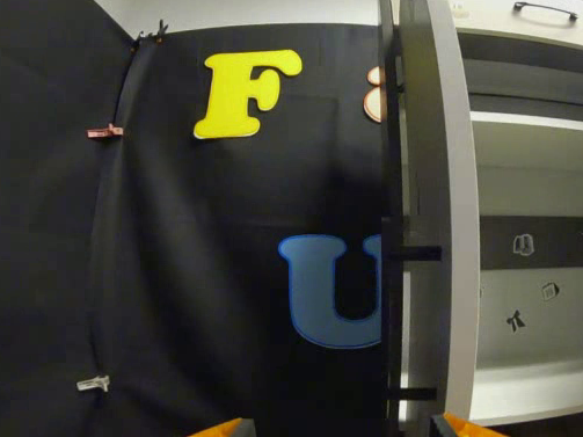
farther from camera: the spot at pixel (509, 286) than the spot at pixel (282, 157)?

no

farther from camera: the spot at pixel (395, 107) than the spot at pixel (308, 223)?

no

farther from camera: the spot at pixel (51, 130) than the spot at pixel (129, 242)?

no

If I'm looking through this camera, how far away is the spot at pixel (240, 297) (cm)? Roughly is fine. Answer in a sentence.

The distance between the lens and the spot at pixel (240, 297) is 89 centimeters.

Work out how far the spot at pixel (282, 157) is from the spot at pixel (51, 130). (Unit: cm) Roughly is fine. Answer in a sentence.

The real-world distance between the spot at pixel (282, 157) and the spot at pixel (51, 130) is approximately 58 centimeters.

